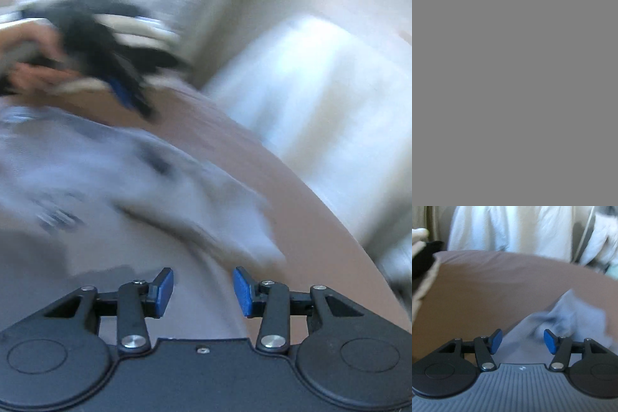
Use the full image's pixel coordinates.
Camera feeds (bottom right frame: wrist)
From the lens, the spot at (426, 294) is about 0.25 m away.
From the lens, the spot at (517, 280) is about 0.32 m away.
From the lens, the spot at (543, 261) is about 0.41 m away.
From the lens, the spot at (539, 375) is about 0.05 m away.
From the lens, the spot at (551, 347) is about 0.11 m away.
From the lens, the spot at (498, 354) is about 0.18 m away.
